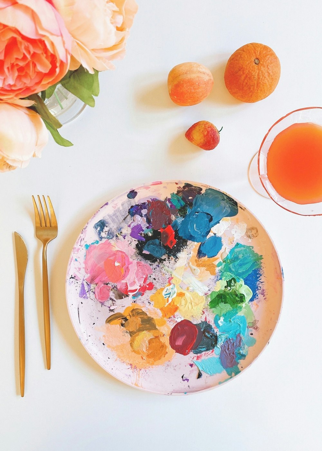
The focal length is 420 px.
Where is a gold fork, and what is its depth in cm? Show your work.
Pixel: (46, 237)
Endpoints: (43, 196), (47, 368)
Apparent size = sqrt((47 - 43)^2 + (368 - 196)^2) = 172 px
True size ≈ 20.7 cm
Distance from the camera = focal length * true size / apparent size = 420 * 20.7 / 172 = 50.5 cm
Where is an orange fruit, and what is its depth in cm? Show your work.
Pixel: (252, 72)
Endpoints: (237, 99), (267, 46)
Apparent size = sqrt((267 - 237)^2 + (99 - 46)^2) = 61 px
True size ≈ 7.0 cm
Distance from the camera = focal length * true size / apparent size = 420 * 7.0 / 61 = 48.2 cm
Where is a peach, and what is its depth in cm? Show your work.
Pixel: (189, 84)
Endpoints: (169, 94), (211, 73)
Apparent size = sqrt((211 - 169)^2 + (94 - 73)^2) = 47 px
True size ≈ 5.3 cm
Distance from the camera = focal length * true size / apparent size = 420 * 5.3 / 47 = 47.4 cm
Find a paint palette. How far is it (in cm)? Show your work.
Pixel: (175, 287)
Endpoints: (68, 273), (281, 302)
Apparent size = sqrt((281 - 68)^2 + (302 - 273)^2) = 215 px
True size ≈ 25.8 cm
Distance from the camera = focal length * true size / apparent size = 420 * 25.8 / 215 = 50.4 cm
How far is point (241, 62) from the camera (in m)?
0.480
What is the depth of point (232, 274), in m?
0.507
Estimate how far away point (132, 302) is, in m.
0.509
